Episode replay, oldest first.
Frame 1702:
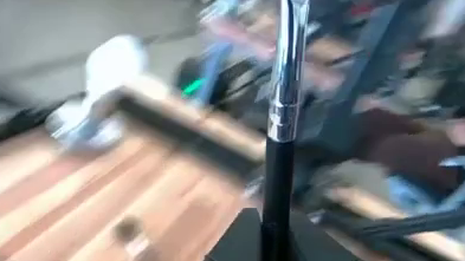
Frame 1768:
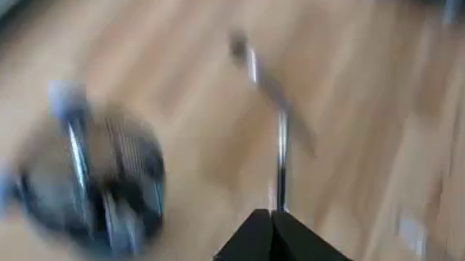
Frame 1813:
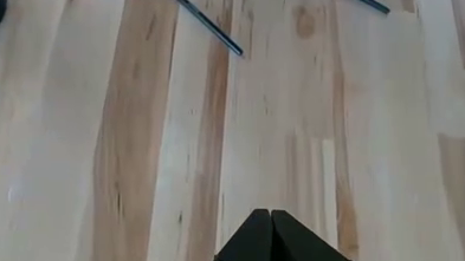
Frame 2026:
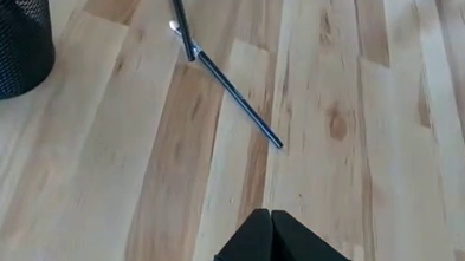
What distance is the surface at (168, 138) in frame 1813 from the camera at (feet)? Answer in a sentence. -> The image puts the surface at (168, 138) in frame 1813 at a depth of 0.9 ft.
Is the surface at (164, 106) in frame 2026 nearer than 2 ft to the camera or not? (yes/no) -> Yes
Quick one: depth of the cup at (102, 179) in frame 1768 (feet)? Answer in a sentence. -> As far as I can tell, the cup at (102, 179) in frame 1768 is 0.8 ft from the camera.
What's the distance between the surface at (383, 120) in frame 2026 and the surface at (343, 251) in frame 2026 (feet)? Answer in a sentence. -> A string stretched from the surface at (383, 120) in frame 2026 to the surface at (343, 251) in frame 2026 would measure 0.5 ft.
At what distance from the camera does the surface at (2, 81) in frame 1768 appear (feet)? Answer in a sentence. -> The distance from the camera to the surface at (2, 81) in frame 1768 is 1.2 ft.
